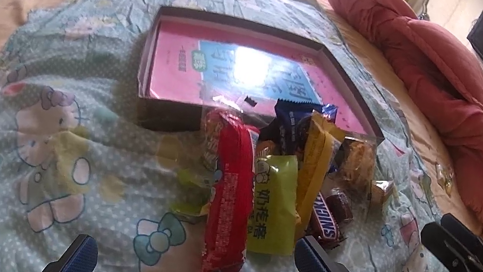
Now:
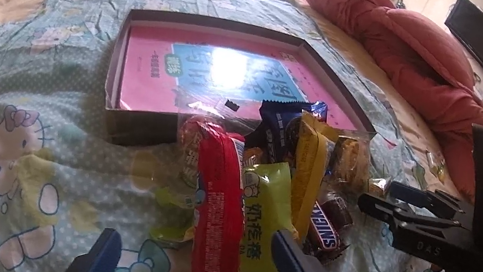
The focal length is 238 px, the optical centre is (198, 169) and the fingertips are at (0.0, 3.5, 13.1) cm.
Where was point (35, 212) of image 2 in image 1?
[68, 181]
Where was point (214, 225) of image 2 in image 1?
[228, 201]
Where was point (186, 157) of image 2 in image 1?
[207, 143]
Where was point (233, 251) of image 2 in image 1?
[242, 227]
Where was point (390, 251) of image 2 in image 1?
[387, 250]
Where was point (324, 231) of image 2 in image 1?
[325, 221]
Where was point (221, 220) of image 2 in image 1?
[234, 198]
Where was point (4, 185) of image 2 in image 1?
[38, 157]
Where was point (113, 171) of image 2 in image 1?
[141, 150]
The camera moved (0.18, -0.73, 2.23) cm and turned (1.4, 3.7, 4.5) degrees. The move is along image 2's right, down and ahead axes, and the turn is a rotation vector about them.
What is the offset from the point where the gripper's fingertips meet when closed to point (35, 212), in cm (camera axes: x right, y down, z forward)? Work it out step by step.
In image 1: (68, 181)
Lens distortion: too large to triangulate
Depth ≈ 12.5 cm
Right of the camera ≈ -10.5 cm
Down from the camera ≈ 2.8 cm
Offset = (right, down, depth) - fingertips = (-10.5, 2.8, 12.5) - (0.0, 3.5, 13.1) = (-10.5, -0.7, -0.6) cm
Is that point where the fingertips would close? no
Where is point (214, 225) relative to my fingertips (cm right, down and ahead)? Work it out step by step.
In image 1: (228, 201)
Lens distortion: too large to triangulate
Depth ≈ 11.8 cm
Right of the camera = (x - centre x) * depth / focal length = (214 - 198) * 11.8 / 238 = 0.8 cm
Down from the camera = (y - centre y) * depth / focal length = (225 - 169) * 11.8 / 238 = 2.8 cm
Offset = (right, down, depth) - fingertips = (0.8, 2.8, 11.8) - (0.0, 3.5, 13.1) = (0.8, -0.7, -1.3) cm
Is that point where the fingertips would close? yes
